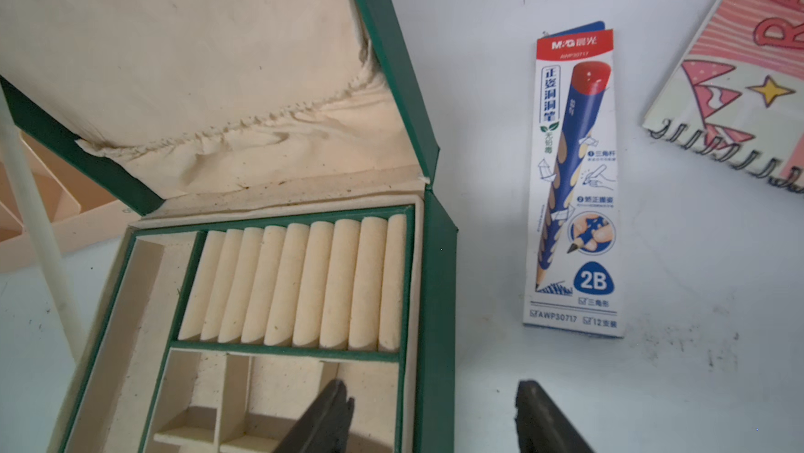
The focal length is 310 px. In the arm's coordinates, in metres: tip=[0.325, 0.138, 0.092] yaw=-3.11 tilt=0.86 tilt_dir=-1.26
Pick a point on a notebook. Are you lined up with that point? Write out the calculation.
Notebook: pixel (766, 91)
Spot straight below the gripper: (476, 371)
Offset right in the picture: about 0.167 m
Offset up in the picture: about 0.137 m
Picture right, in the arm's axes = (cos(yaw), sin(yaw)) = (cos(-3.11), sin(-3.11)) = (-1.000, -0.032)
Picture up, in the arm's axes = (-sin(yaw), cos(yaw)) = (0.032, -1.000)
Move = offset right * picture right + offset up * picture up = 0.167 * (-1.000, -0.032) + 0.137 * (0.032, -1.000) = (-0.163, -0.142) m
Goal = tip + move = (0.325, 0.138) + (-0.163, -0.142) = (0.162, -0.004) m
Distance to move = sqrt((-0.163)^2 + (-0.142)^2) = 0.216 m
Lined up (within 0.02 m)? 0.216 >= 0.02, so no
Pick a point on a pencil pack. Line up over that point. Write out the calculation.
Pencil pack: pixel (573, 187)
Spot straight below the gripper: (476, 371)
Offset right in the picture: about 0.063 m
Offset up in the picture: about 0.094 m
Picture right, in the arm's axes = (cos(yaw), sin(yaw)) = (cos(-3.11), sin(-3.11)) = (-1.000, -0.032)
Picture up, in the arm's axes = (-sin(yaw), cos(yaw)) = (0.032, -1.000)
Move = offset right * picture right + offset up * picture up = 0.063 * (-1.000, -0.032) + 0.094 * (0.032, -1.000) = (-0.060, -0.096) m
Goal = tip + move = (0.325, 0.138) + (-0.060, -0.096) = (0.265, 0.042) m
Distance to move = sqrt((-0.060)^2 + (-0.096)^2) = 0.113 m
Lined up already (within 0.02 m)? 0.113 >= 0.02, so no
